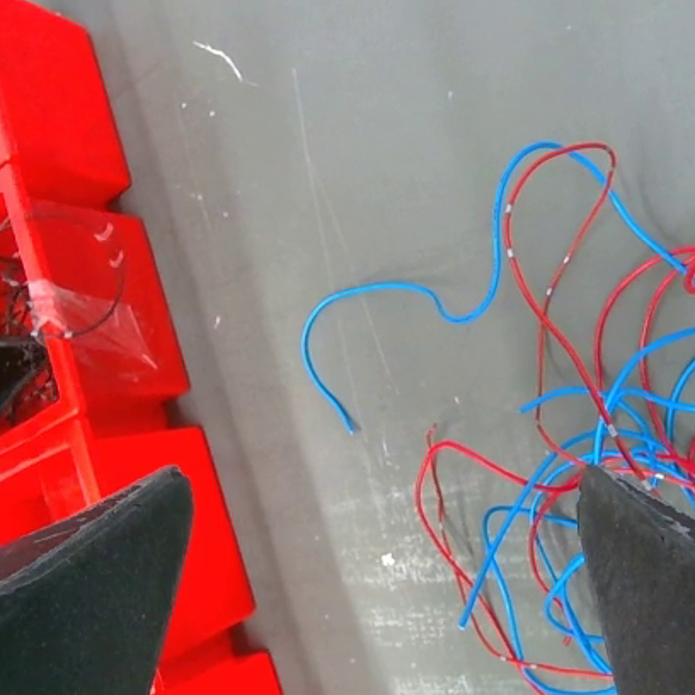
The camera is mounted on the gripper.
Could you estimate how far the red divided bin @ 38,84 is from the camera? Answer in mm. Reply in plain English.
I'd estimate 332 millimeters.

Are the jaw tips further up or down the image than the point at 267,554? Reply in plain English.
The jaw tips are further up in the image.

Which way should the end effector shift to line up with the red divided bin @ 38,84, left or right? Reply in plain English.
My answer: left.

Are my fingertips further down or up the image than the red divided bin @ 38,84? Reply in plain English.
In the image, the fingertips appear further down.

